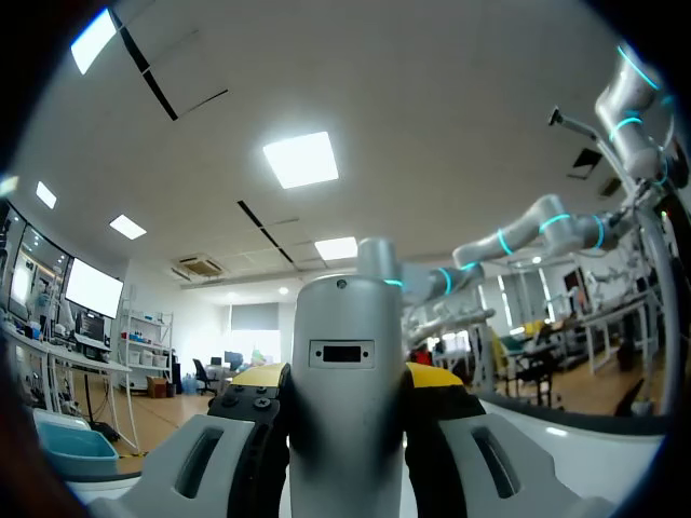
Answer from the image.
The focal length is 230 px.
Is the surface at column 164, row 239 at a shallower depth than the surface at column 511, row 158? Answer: No.
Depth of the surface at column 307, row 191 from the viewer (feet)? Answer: Depth: 7.8 feet.
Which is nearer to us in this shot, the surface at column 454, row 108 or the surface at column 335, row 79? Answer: The surface at column 335, row 79 is the nearer one.
